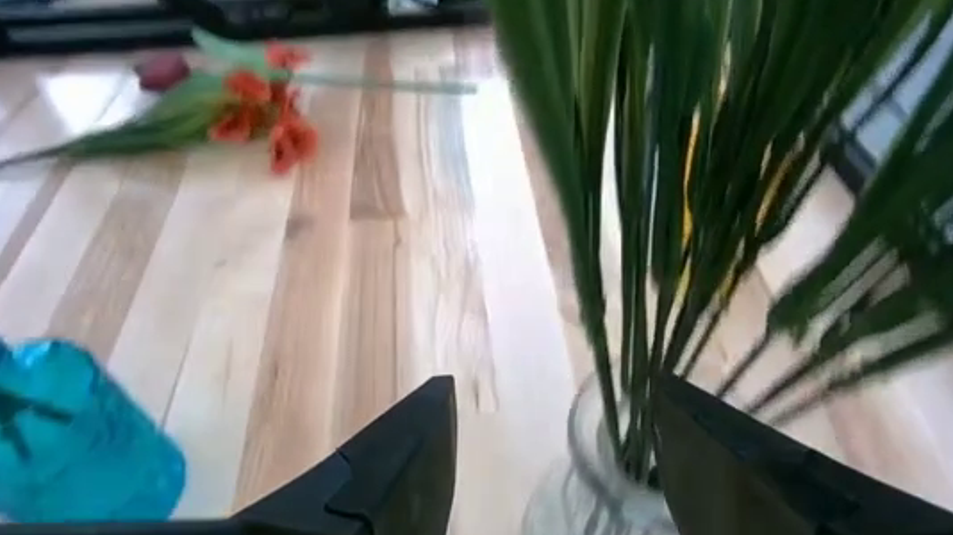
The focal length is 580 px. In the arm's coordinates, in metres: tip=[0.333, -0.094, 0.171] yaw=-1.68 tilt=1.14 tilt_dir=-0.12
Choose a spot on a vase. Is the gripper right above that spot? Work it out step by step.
Vase: pixel (47, 446)
Going straight down, the gripper lands: below the picture
Error right in the picture ≈ -0.174 m
Error up in the picture ≈ 0.046 m
Picture right, in the arm's axes = (cos(yaw), sin(yaw)) = (cos(-1.68), sin(-1.68)) = (-0.109, -0.994)
Picture up, in the arm's axes = (-sin(yaw), cos(yaw)) = (0.994, -0.109)
Move = error right × picture right + error up × picture up = -0.174 × (-0.109, -0.994) + 0.046 × (0.994, -0.109) = (0.065, 0.168) m
New position = tip + move = (0.333, -0.094) + (0.065, 0.168) = (0.398, 0.074) m
Length of the move = √(0.065² + 0.168²) = 0.180 m
Lined up (within 0.02 m)? 0.180 ≥ 0.02, so no
